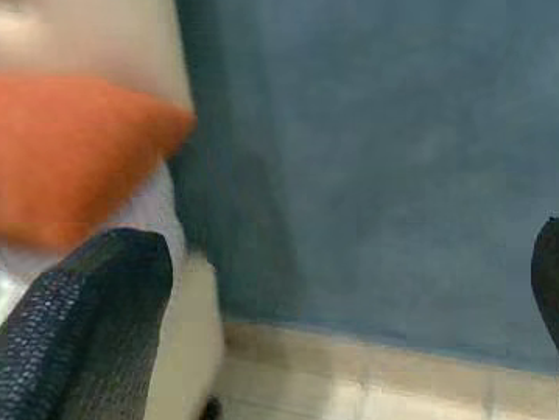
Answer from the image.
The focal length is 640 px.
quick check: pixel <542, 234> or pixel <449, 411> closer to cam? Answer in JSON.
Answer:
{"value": "pixel <542, 234>"}
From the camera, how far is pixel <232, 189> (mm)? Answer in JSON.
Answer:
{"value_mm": 874}
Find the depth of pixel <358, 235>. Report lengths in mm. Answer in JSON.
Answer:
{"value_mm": 846}
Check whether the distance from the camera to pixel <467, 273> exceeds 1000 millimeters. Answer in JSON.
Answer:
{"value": false}
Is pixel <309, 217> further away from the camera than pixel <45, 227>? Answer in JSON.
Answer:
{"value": true}
